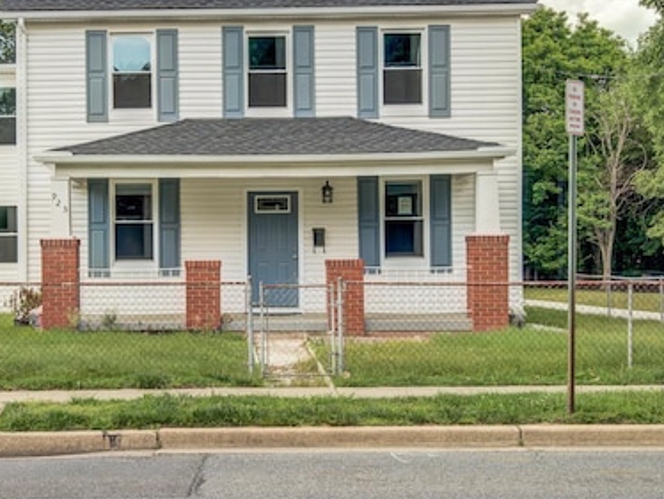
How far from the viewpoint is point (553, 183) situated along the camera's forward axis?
44.5m

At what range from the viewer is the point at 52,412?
28.4 feet

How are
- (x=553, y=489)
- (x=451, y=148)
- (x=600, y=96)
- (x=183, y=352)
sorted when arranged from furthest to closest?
(x=600, y=96) > (x=451, y=148) > (x=183, y=352) > (x=553, y=489)

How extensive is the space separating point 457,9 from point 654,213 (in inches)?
1188

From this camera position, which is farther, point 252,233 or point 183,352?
point 252,233

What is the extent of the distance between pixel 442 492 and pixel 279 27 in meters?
13.1

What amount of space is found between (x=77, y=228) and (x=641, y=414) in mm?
11734

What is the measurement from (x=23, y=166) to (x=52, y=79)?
73.1 inches

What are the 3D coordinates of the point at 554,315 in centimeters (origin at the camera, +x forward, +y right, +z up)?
(1984, 459, -134)

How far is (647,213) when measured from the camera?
4530 centimetres

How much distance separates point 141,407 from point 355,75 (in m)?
10.9

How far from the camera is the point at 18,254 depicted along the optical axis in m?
20.2

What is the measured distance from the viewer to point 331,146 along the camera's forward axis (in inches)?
658

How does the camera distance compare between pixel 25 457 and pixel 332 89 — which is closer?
pixel 25 457

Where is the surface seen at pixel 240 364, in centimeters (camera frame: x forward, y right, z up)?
(1142, -112, -140)

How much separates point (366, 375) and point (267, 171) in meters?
6.23

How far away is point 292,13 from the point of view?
58.7 feet

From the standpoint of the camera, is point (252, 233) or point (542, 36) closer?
point (252, 233)

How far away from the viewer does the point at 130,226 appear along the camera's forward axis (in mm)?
17693

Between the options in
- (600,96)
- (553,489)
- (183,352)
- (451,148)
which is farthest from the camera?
(600,96)

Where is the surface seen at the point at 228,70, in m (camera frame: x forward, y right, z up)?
(18.20, -2.05, 3.55)

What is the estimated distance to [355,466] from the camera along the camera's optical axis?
7.64 metres

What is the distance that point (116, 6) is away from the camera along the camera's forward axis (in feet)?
58.4
